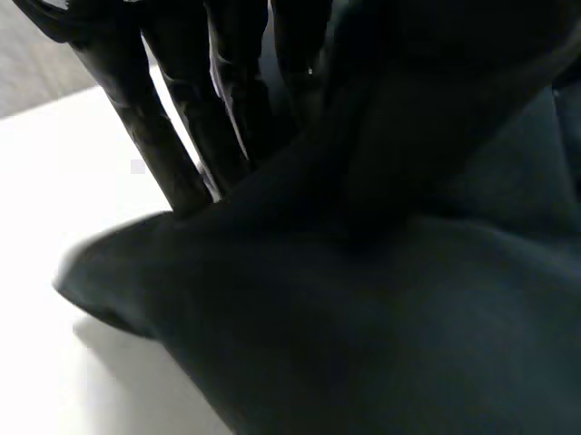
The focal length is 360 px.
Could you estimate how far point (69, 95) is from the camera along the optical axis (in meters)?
0.543

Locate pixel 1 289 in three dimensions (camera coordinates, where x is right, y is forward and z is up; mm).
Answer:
(-214, 260, -51)

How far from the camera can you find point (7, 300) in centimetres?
25.3

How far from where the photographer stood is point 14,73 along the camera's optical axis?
49.1 cm

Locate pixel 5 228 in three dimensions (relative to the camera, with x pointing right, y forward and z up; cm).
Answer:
(-24.7, 30.6, -0.7)

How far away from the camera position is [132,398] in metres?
0.206

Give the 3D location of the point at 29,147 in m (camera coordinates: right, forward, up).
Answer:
(-0.300, 0.405, 0.084)

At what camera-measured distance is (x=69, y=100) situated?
52.7 centimetres

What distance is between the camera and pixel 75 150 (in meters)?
0.398

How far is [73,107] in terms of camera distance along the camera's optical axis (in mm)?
496

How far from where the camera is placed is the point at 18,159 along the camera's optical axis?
15.21 inches

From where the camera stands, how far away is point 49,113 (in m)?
0.487
